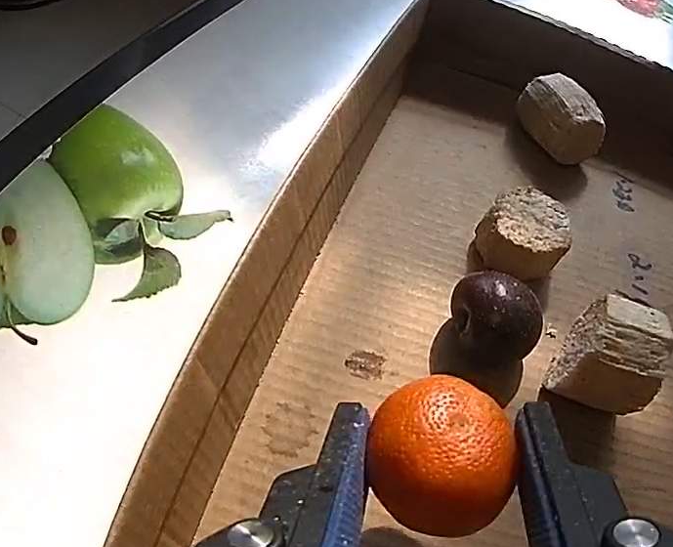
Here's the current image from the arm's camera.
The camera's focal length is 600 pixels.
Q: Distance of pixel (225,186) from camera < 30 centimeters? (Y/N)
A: Y
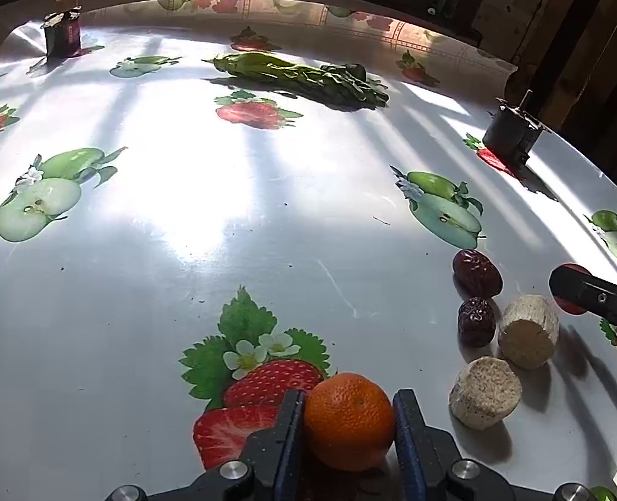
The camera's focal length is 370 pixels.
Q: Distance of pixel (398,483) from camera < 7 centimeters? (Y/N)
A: N
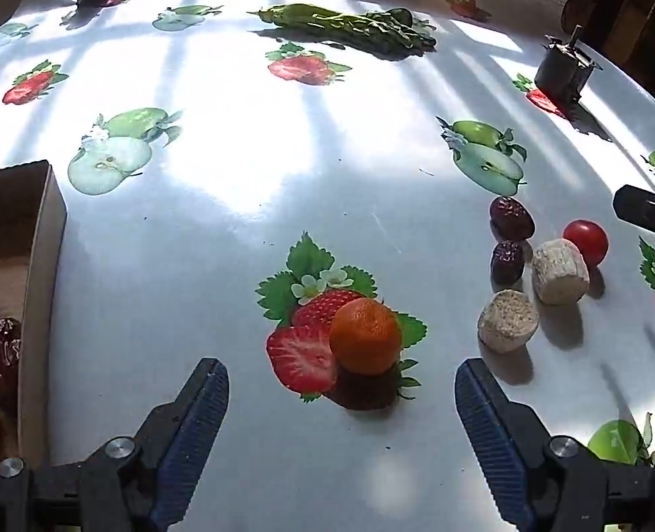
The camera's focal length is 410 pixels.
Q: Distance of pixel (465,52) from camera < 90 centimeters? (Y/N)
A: Y
